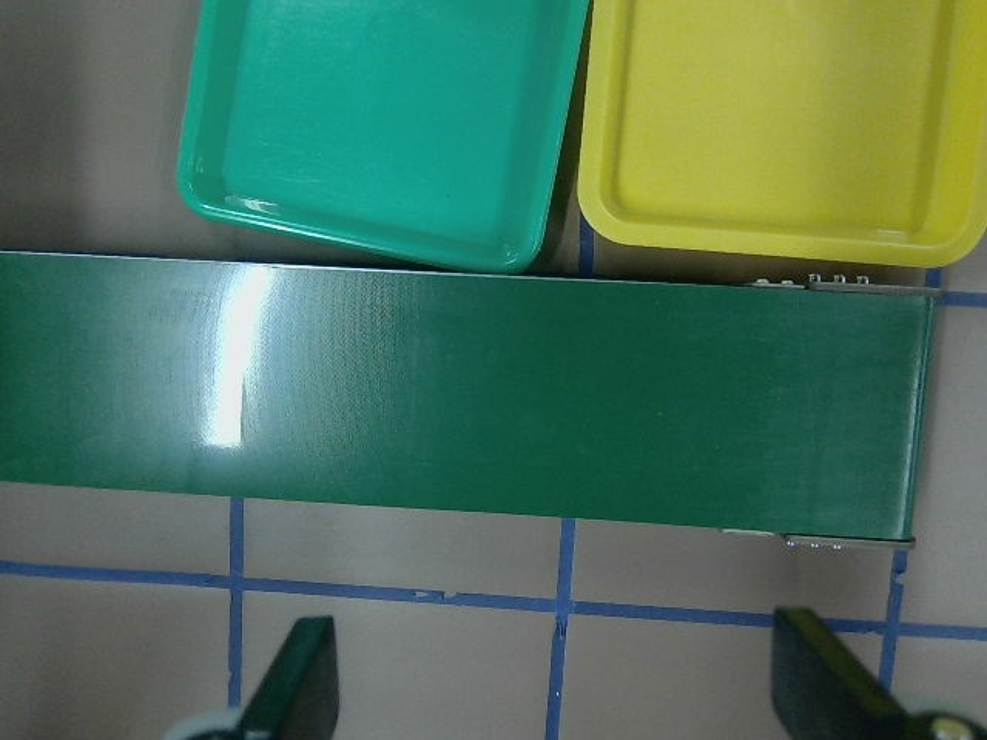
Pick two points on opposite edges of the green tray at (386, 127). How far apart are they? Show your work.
Real size ≈ 25.3 cm
Opposite edges: (192, 79), (560, 141)
Size in the image = √((560 − 192)² + (141 − 79)²) = 373 px
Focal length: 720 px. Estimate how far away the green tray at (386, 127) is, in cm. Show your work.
Depth = focal length × real size / size in the image = 720 × 25.3 / 373 = 48.8 cm
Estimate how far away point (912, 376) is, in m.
0.428
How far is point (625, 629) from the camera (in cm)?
52.9
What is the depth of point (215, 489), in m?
0.458
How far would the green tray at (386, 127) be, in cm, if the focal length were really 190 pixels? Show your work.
Depth = focal length × real size / size in the image = 190 × 25.3 / 373 = 12.9 cm
